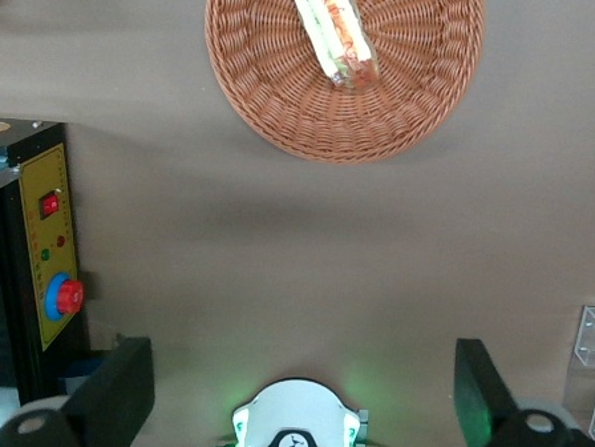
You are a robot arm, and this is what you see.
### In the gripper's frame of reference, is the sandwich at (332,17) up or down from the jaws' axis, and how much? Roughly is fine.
Shift 15 centimeters up.

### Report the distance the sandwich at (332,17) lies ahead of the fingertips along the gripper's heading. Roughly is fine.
About 36 centimeters, forward only.

